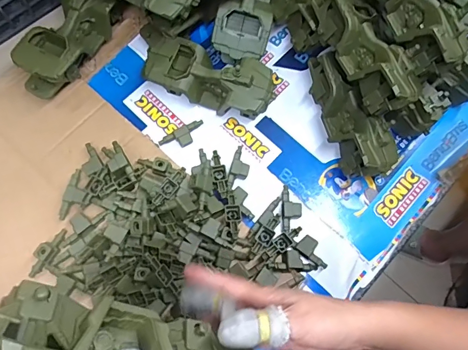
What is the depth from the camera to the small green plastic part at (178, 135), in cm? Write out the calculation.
Edge pixels: (160, 145), (202, 120)
Real span parallel to the image plane ≈ 7.0 cm
Span in pixels = √((202 − 160)² + (145 − 120)²) = 49 px
Focal length ≈ 400 px
Depth = focal length × real span / span in pixels = 400 × 7.0 / 49 = 57.1 cm
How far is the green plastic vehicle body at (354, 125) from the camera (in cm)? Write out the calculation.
Edge pixels: (328, 51), (376, 174)
Real span parallel to the image plane ≈ 18.0 cm
Span in pixels = √((376 − 328)² + (174 − 51)²) = 132 px
Depth = focal length × real span / span in pixels = 400 × 18.0 / 132 = 54.5 cm
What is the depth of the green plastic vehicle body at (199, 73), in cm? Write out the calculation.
Edge pixels: (147, 56), (275, 98)
Real span parallel to the image plane ≈ 18.9 cm
Span in pixels = √((275 − 147)² + (98 − 56)²) = 135 px
Depth = focal length × real span / span in pixels = 400 × 18.9 / 135 = 56.0 cm
